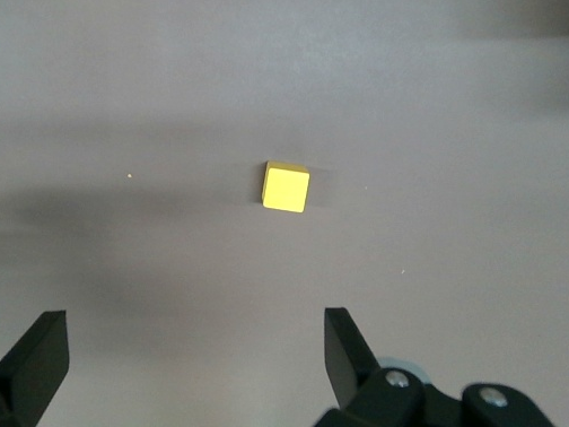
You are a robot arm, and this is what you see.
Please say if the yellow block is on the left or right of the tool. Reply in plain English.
Horizontally, the yellow block is offset from the gripper to the right.
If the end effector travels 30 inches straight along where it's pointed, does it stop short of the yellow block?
no
